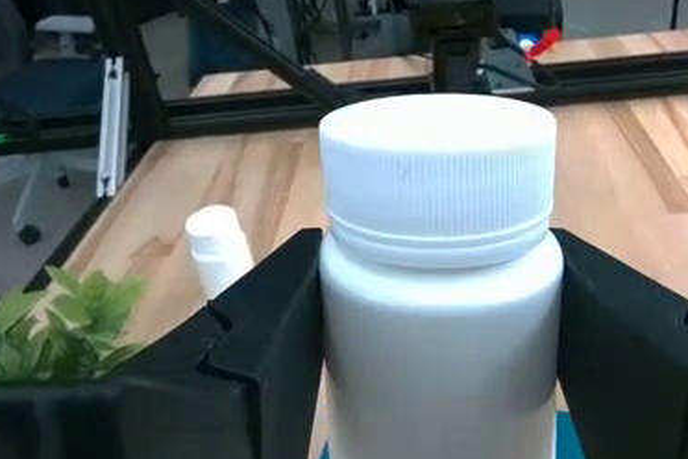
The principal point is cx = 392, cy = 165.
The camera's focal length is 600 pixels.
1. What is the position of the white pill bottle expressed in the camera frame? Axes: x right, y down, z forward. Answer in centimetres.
(0.7, 1.3, 7.7)
